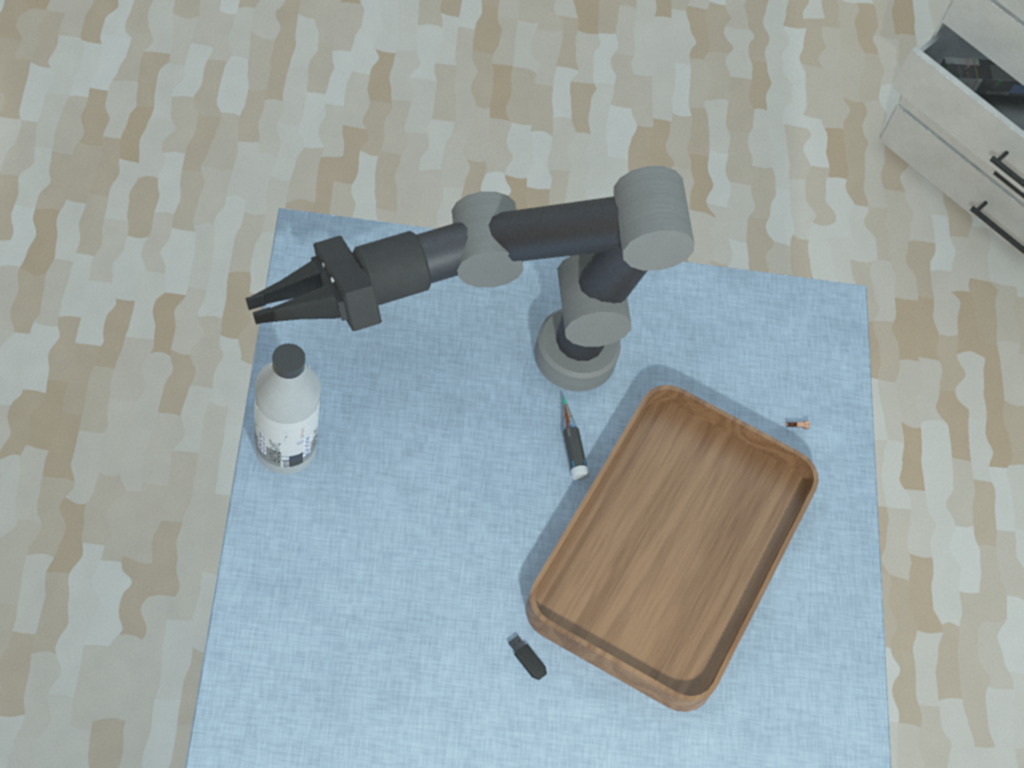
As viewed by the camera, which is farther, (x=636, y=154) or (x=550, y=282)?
(x=636, y=154)

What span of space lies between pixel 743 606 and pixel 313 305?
0.511 meters

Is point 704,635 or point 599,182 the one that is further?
point 599,182

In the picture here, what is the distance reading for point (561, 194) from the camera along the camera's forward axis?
284.2 centimetres

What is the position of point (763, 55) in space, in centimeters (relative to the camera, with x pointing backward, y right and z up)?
(-306.3, 46.5, 60.7)

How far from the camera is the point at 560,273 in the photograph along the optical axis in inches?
64.76

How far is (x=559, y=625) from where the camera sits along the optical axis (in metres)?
1.587

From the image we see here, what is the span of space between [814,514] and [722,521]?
0.099m

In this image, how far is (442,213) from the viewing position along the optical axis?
2.788 metres

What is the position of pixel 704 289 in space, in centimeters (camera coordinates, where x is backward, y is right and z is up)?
(-180.7, 21.0, 10.3)

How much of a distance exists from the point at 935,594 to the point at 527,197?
3.078 feet

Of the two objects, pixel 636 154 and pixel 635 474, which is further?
pixel 636 154

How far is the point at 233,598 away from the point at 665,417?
0.480 meters

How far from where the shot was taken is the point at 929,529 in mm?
2616

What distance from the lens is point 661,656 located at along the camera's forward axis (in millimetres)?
1586

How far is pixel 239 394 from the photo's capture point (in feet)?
8.422

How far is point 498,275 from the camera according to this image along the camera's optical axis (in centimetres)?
164.8

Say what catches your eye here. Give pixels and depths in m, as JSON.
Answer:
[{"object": "tray", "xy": [673, 548], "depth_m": 1.644}, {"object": "bottle", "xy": [286, 411], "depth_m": 1.522}]
